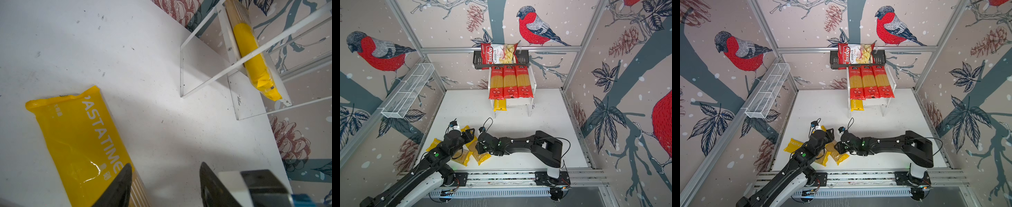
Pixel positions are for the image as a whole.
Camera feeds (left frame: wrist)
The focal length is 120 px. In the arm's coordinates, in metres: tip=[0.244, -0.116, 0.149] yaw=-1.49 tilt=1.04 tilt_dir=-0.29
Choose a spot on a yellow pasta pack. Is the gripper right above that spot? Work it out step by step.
Yellow pasta pack: at (77, 143)
Spot straight below the gripper: (119, 166)
Gap right in the image: about -0.068 m
Gap up in the image: about 0.028 m
Image right, in the arm's axes = (cos(yaw), sin(yaw)) = (cos(-1.49), sin(-1.49)) = (0.081, -0.997)
Image up, in the arm's axes = (-sin(yaw), cos(yaw)) = (0.997, 0.081)
Move = gap right * image right + gap up * image up = -0.068 * (0.081, -0.997) + 0.028 * (0.997, 0.081) = (0.022, 0.070) m
New position = tip + move = (0.244, -0.116) + (0.022, 0.070) = (0.266, -0.046) m
Length of the move = sqrt(0.022^2 + 0.070^2) = 0.073 m
Lined up (within 0.02 m)? 0.073 >= 0.02, so no
